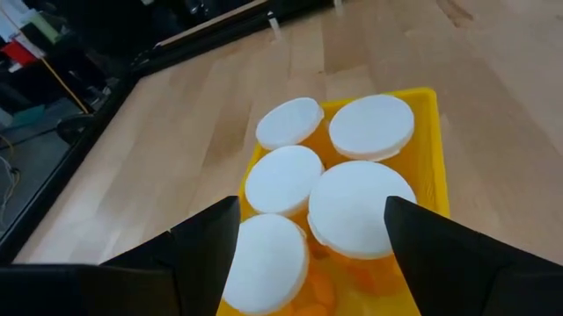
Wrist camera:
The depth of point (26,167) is 267.3 centimeters.
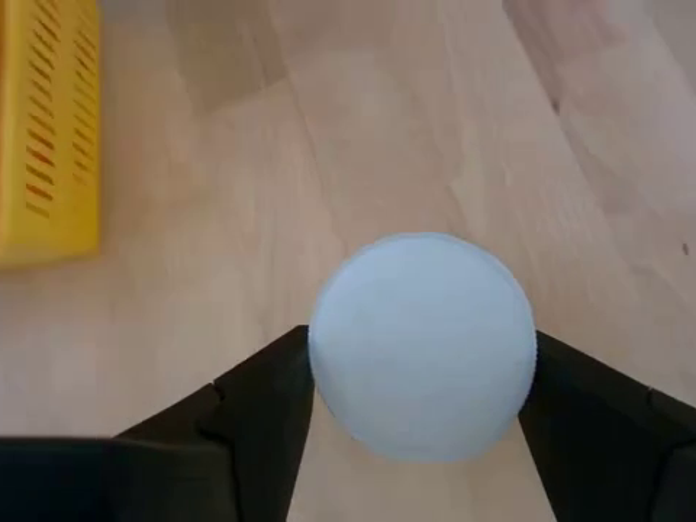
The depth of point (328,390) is 9.0 centimeters.
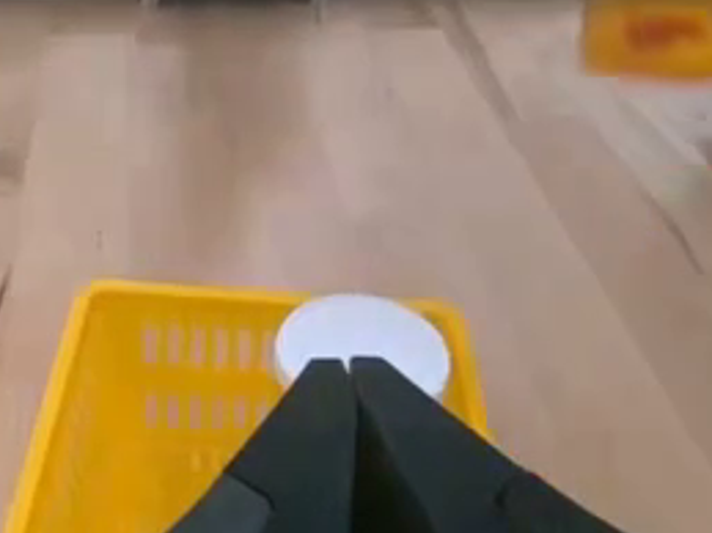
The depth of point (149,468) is 27.2 centimeters.
